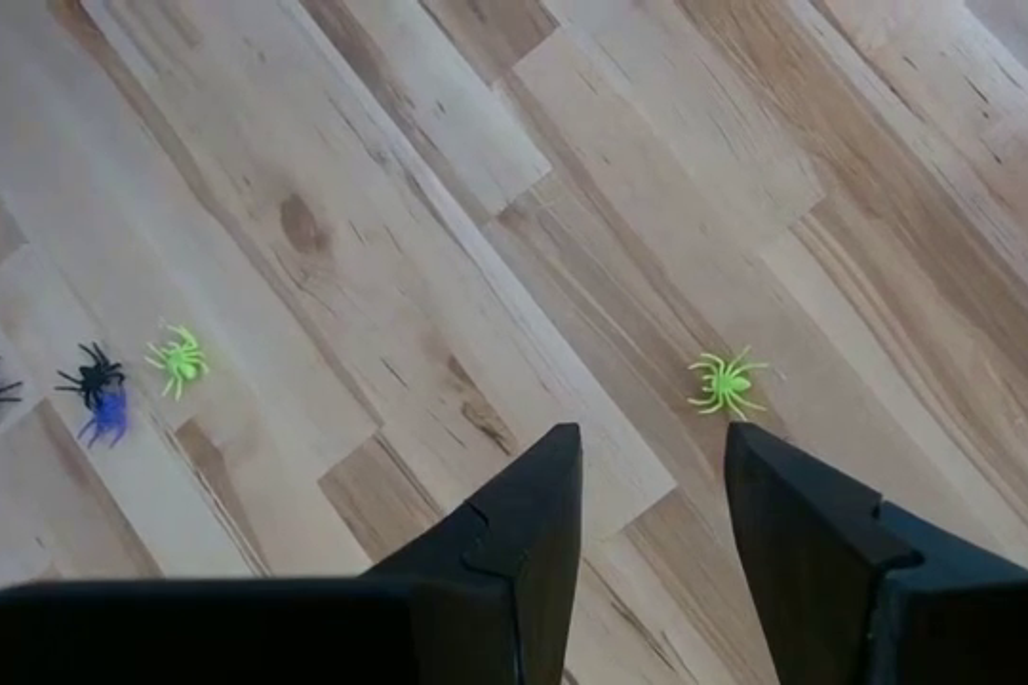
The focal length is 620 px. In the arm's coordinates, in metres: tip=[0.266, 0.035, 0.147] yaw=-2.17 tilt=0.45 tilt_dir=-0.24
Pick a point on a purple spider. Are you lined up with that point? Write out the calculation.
Purple spider: at (107, 421)
Spot straight below the gripper: (689, 410)
Offset right in the picture ≈ -0.281 m
Offset up in the picture ≈ -0.007 m
Picture right, in the arm's axes = (cos(yaw), sin(yaw)) = (cos(-2.17), sin(-2.17)) = (-0.564, -0.826)
Picture up, in the arm's axes = (-sin(yaw), cos(yaw)) = (0.826, -0.564)
Move = offset right × picture right + offset up × picture up = -0.281 × (-0.564, -0.826) + (-0.007) × (0.826, -0.564) = (0.153, 0.236) m
Goal = tip + move = (0.266, 0.035) + (0.153, 0.236) = (0.419, 0.271) m
Length of the move = √(0.153² + 0.236²) = 0.281 m
Lined up (within 0.02 m)? 0.281 ≥ 0.02, so no
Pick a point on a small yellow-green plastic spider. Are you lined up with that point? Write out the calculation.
Small yellow-green plastic spider: at (730, 383)
Spot straight below the gripper: (689, 410)
Offset right in the picture ≈ 0.017 m
Offset up in the picture ≈ 0.012 m
Picture right, in the arm's axes = (cos(yaw), sin(yaw)) = (cos(-2.17), sin(-2.17)) = (-0.564, -0.826)
Picture up, in the arm's axes = (-sin(yaw), cos(yaw)) = (0.826, -0.564)
Move = offset right × picture right + offset up × picture up = 0.017 × (-0.564, -0.826) + 0.012 × (0.826, -0.564) = (0.000, -0.021) m
Goal = tip + move = (0.266, 0.035) + (0.000, -0.021) = (0.266, 0.014) m
Length of the move = √(0.000² + (-0.021)²) = 0.021 m
Lined up (within 0.02 m)? 0.021 ≥ 0.02, so no
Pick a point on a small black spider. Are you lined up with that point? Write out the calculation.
Small black spider: at (103, 371)
Spot straight below the gripper: (689, 410)
Offset right in the picture ≈ -0.284 m
Offset up in the picture ≈ 0.017 m
Picture right, in the arm's axes = (cos(yaw), sin(yaw)) = (cos(-2.17), sin(-2.17)) = (-0.564, -0.826)
Picture up, in the arm's axes = (-sin(yaw), cos(yaw)) = (0.826, -0.564)
Move = offset right × picture right + offset up × picture up = -0.284 × (-0.564, -0.826) + 0.017 × (0.826, -0.564) = (0.174, 0.225) m
Goal = tip + move = (0.266, 0.035) + (0.174, 0.225) = (0.440, 0.260) m
Length of the move = √(0.174² + 0.225²) = 0.284 m
Lined up (within 0.02 m)? 0.284 ≥ 0.02, so no
